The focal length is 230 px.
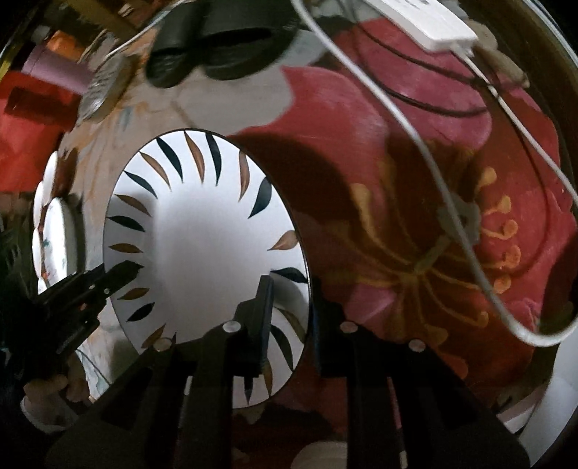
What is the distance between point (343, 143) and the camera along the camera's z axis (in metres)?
0.166

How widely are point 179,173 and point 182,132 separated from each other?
1.42 inches

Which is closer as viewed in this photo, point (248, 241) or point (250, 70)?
point (248, 241)

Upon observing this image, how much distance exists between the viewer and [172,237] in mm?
165

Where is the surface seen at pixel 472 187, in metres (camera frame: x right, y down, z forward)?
(0.154, -0.038, 0.140)

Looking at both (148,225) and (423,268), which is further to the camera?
(148,225)

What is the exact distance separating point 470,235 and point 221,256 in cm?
19.5

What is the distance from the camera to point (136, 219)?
0.554ft

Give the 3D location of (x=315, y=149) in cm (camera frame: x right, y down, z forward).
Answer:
(2.1, -6.8, 17.1)

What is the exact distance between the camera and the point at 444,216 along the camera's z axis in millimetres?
147

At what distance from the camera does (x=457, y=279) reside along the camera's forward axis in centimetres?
14.3

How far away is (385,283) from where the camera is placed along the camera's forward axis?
0.158m

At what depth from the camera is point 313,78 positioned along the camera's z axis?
17.0cm

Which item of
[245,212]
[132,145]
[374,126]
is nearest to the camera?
[245,212]

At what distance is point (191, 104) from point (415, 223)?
24.8 cm

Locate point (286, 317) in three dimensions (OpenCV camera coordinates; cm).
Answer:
(-0.1, 4.6, 11.9)

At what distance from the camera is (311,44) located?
17.0 cm

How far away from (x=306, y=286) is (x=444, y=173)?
145mm

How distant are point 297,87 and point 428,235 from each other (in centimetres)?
16.9

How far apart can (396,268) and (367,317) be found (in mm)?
43

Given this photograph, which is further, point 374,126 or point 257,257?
point 374,126

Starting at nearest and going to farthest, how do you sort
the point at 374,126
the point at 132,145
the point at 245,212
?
the point at 245,212 → the point at 374,126 → the point at 132,145

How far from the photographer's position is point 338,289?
0.166 metres
